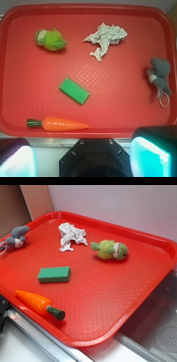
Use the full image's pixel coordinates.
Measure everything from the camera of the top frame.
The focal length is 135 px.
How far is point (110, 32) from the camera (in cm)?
27.6
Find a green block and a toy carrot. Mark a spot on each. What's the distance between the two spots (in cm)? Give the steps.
Green block: pixel (74, 90), depth ≈ 28.4 cm
Toy carrot: pixel (59, 124), depth ≈ 27.6 cm
Difference across the image ≈ 7.6 cm
Depth difference = 28.4 - 27.6 = 0.8 cm
Total distance = sqrt(difference across the image^2 + depth difference^2) = sqrt(7.6^2 + 0.8^2) = 7.6 cm
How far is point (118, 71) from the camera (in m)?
0.30
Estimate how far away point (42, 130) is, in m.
0.28
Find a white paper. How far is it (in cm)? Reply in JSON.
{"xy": [105, 38], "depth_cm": 28.2}
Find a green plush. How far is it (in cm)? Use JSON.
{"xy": [51, 39], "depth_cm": 27.1}
